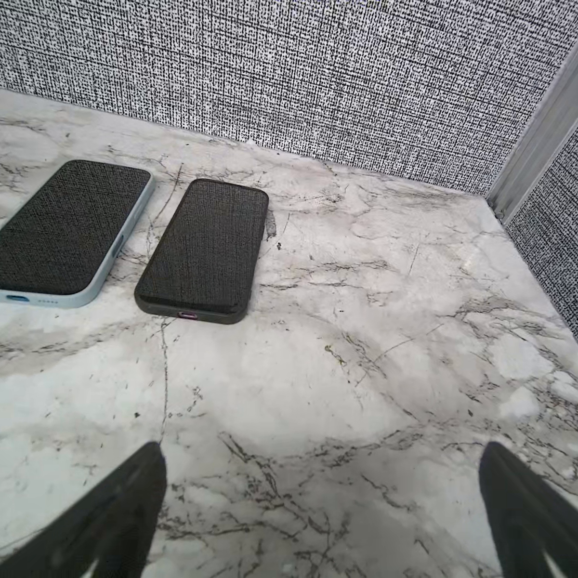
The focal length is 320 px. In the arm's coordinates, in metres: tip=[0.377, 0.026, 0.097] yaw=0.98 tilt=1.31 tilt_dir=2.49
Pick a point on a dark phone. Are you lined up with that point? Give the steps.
Dark phone: at (203, 251)
Going straight down, the gripper lands at: (281, 538)
Gap right in the image: about -0.078 m
Gap up in the image: about 0.167 m
Image right, in the arm's axes = (cos(yaw), sin(yaw)) = (cos(0.98), sin(0.98)) = (0.557, 0.830)
Image up, in the arm's axes = (-sin(yaw), cos(yaw)) = (-0.830, 0.557)
Move = gap right * image right + gap up * image up = -0.078 * (0.557, 0.830) + 0.167 * (-0.830, 0.557) = (-0.182, 0.028) m
Goal = tip + move = (0.377, 0.026) + (-0.182, 0.028) = (0.195, 0.054) m
Length of the move = sqrt((-0.182)^2 + 0.028^2) = 0.184 m
Lined up (within 0.02 m)? 0.184 >= 0.02, so no
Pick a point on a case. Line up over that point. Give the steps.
Case: at (220, 317)
Going straight down, the gripper lands at: (281, 538)
Gap right in the image: about -0.053 m
Gap up in the image: about 0.113 m
Image right, in the arm's axes = (cos(yaw), sin(yaw)) = (cos(0.98), sin(0.98)) = (0.557, 0.830)
Image up, in the arm's axes = (-sin(yaw), cos(yaw)) = (-0.830, 0.557)
Move = gap right * image right + gap up * image up = -0.053 * (0.557, 0.830) + 0.113 * (-0.830, 0.557) = (-0.123, 0.019) m
Goal = tip + move = (0.377, 0.026) + (-0.123, 0.019) = (0.254, 0.045) m
Length of the move = sqrt((-0.123)^2 + 0.019^2) = 0.124 m
Lined up to begin with (within 0.02 m)? 0.124 >= 0.02, so no
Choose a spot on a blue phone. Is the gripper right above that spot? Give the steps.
Blue phone: at (57, 230)
Going straight down, the gripper lands at: (281, 538)
Gap right in the image: about -0.179 m
Gap up in the image: about 0.161 m
Image right, in the arm's axes = (cos(yaw), sin(yaw)) = (cos(0.98), sin(0.98)) = (0.557, 0.830)
Image up, in the arm's axes = (-sin(yaw), cos(yaw)) = (-0.830, 0.557)
Move = gap right * image right + gap up * image up = -0.179 * (0.557, 0.830) + 0.161 * (-0.830, 0.557) = (-0.233, -0.059) m
Goal = tip + move = (0.377, 0.026) + (-0.233, -0.059) = (0.144, -0.033) m
Length of the move = sqrt((-0.233)^2 + (-0.059)^2) = 0.240 m
Lined up (within 0.02 m)? 0.240 >= 0.02, so no
